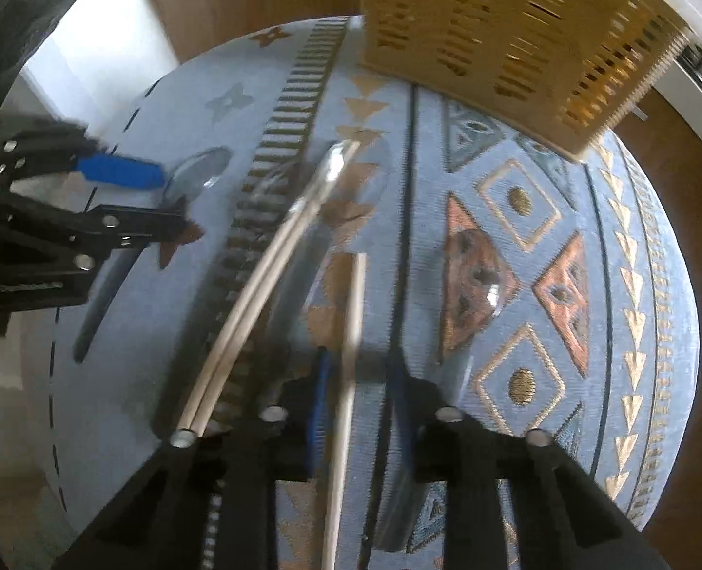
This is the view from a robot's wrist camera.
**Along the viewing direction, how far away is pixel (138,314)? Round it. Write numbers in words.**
Fourteen centimetres.

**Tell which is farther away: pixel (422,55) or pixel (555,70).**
Pixel (422,55).

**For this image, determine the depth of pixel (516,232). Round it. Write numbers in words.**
Fourteen centimetres.

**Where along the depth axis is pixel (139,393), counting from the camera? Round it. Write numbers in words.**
Thirteen centimetres.

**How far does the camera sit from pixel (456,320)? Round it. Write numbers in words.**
Thirteen centimetres.

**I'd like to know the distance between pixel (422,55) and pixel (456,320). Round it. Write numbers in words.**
Seventeen centimetres.

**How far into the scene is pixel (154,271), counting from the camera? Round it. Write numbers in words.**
Fourteen centimetres.

